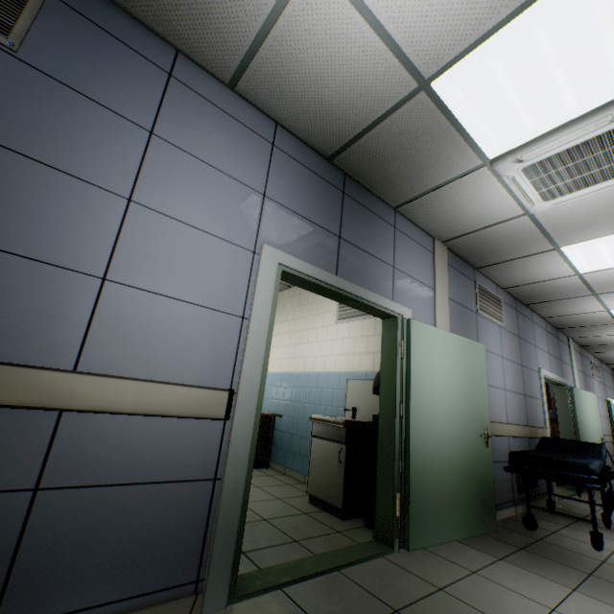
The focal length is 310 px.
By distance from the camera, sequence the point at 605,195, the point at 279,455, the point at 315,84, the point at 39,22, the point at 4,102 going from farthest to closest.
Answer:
1. the point at 279,455
2. the point at 605,195
3. the point at 315,84
4. the point at 39,22
5. the point at 4,102

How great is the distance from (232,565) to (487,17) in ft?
11.2

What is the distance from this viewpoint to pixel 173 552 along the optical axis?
1.60m

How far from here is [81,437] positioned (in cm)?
144

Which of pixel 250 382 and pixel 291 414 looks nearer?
pixel 250 382

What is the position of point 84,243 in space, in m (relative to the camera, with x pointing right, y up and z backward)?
(-1.14, 0.33, -1.58)

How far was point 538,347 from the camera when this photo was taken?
5930 millimetres

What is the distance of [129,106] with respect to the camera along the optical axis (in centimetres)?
183

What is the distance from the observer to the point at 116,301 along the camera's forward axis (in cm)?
163

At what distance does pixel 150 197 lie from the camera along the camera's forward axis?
1.82m

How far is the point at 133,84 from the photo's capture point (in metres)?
1.87

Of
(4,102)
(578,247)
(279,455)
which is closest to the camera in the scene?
(4,102)

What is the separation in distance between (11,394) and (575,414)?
28.8 feet

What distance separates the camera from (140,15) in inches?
75.1

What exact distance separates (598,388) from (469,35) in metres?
10.7

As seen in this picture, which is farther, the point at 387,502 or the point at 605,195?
the point at 605,195

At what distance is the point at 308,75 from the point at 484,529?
4.45 meters

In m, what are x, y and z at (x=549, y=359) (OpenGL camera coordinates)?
(4.92, -1.06, -6.23)

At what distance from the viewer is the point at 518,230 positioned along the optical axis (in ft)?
11.8

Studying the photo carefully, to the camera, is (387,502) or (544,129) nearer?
(544,129)

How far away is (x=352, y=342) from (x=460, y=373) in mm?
1508

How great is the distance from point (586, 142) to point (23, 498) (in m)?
4.05

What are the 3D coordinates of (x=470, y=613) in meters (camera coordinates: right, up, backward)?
(1.00, -1.88, -1.88)
